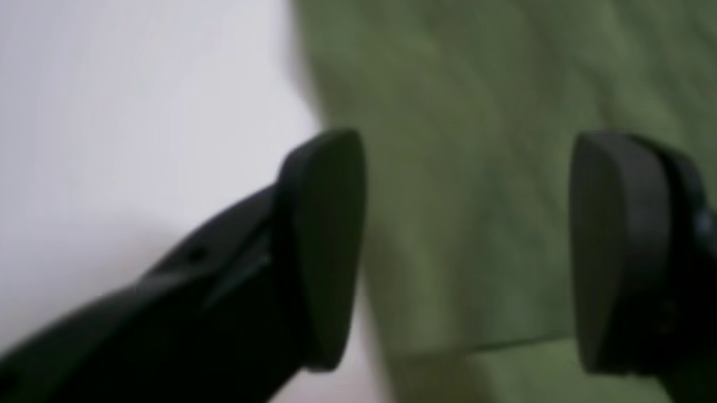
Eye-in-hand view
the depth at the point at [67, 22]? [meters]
About 0.279 meters
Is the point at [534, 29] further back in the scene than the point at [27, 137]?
No
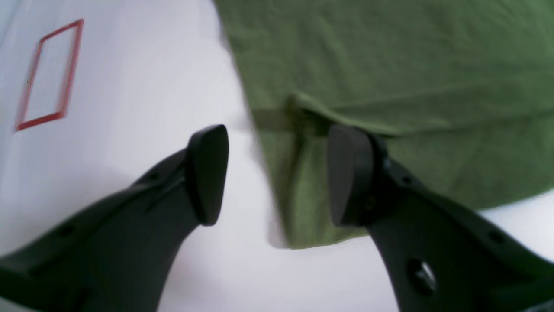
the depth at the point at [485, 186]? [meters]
About 0.176 meters
